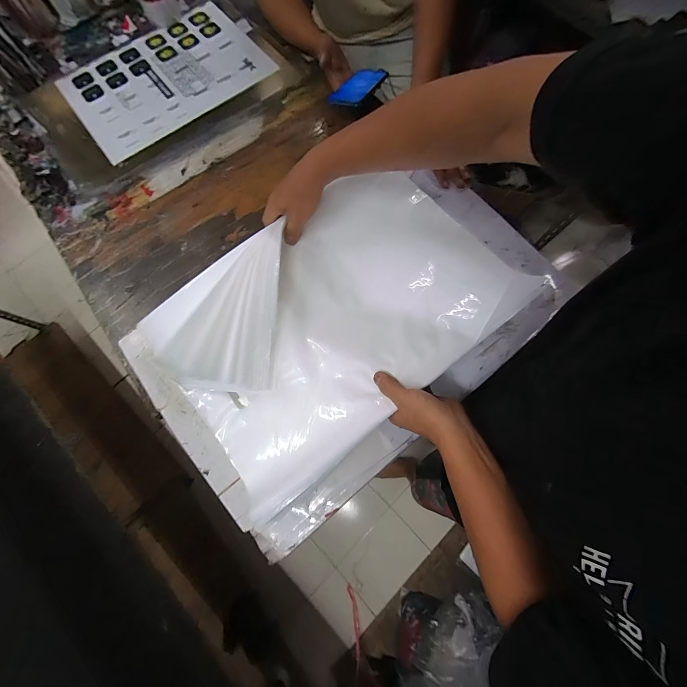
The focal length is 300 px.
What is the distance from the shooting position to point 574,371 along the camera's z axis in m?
0.466

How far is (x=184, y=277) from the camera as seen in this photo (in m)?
0.562

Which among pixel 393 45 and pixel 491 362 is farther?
pixel 393 45

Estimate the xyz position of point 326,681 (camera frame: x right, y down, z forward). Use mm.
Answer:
(-58, 1143, 1007)

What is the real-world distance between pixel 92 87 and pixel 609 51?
0.960m

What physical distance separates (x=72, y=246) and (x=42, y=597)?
84.6cm

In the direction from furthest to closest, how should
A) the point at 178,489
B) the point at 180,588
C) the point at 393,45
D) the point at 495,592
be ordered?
the point at 178,489 > the point at 180,588 > the point at 393,45 > the point at 495,592

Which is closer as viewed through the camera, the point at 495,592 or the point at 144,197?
the point at 495,592

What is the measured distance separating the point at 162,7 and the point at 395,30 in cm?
55.3

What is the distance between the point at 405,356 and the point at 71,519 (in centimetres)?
115.4

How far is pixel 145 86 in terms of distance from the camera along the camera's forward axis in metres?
0.672

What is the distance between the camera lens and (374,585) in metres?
1.056

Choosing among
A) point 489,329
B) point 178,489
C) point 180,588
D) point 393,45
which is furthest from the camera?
point 178,489

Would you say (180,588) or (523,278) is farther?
(180,588)

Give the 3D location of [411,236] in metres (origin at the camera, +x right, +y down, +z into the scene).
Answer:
(0.108, -0.168, 0.469)

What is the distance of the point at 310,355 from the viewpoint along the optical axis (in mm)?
433

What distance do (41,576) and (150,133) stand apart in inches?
43.71

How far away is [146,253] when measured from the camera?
0.569m

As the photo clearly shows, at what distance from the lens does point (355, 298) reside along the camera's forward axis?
17.77 inches

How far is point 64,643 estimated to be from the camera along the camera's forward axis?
0.670 metres

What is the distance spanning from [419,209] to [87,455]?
4.512 ft

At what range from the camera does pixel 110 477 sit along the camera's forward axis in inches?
43.81

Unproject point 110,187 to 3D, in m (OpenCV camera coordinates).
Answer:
(-0.475, -0.318, 0.607)
